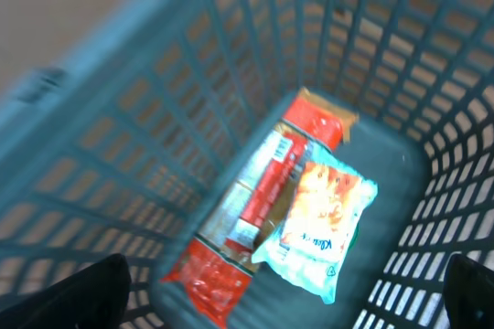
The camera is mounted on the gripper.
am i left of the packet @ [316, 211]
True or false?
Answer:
true
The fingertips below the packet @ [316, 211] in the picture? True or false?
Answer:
true
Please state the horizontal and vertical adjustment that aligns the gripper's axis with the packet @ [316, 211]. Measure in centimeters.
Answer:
right by 3.4, down by 10.0
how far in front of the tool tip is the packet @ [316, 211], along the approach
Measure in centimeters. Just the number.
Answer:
17.6
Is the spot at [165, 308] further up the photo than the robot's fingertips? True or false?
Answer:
false
